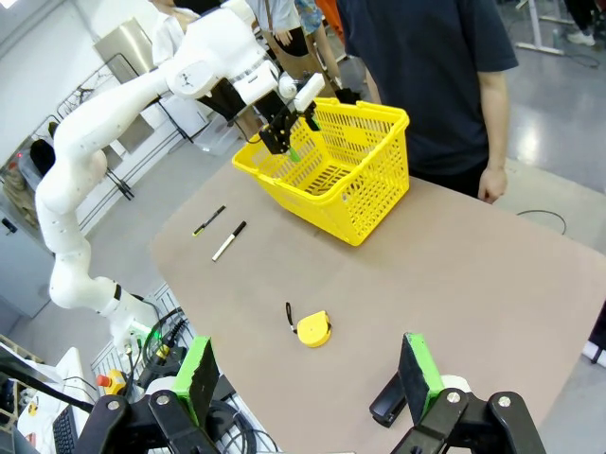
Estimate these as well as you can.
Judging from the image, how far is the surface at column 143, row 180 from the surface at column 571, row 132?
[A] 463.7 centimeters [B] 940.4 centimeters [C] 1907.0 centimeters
[A] 463.7 centimeters

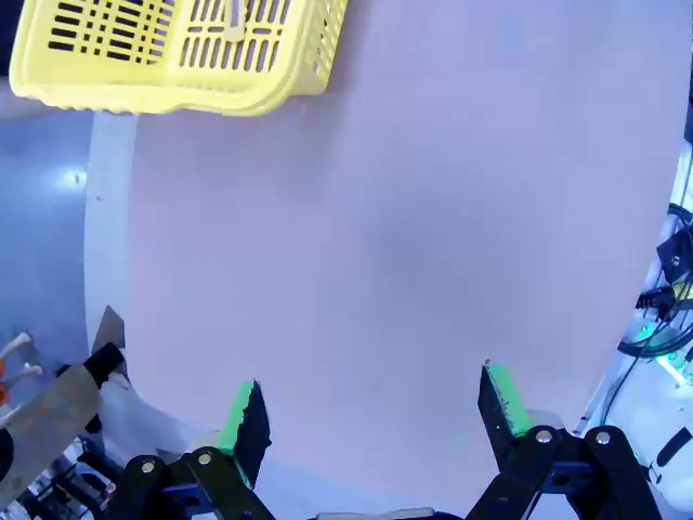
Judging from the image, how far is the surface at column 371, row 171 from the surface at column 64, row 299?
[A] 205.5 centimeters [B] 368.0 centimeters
[A] 205.5 centimeters

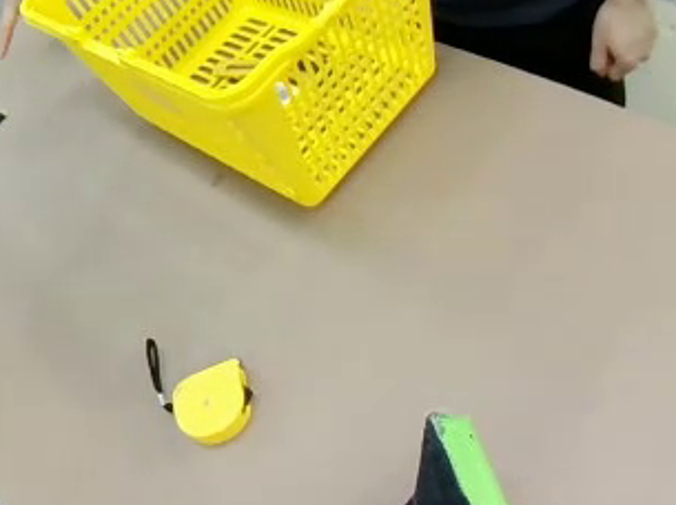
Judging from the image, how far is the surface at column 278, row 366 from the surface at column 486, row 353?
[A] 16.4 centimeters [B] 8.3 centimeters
[A] 16.4 centimeters

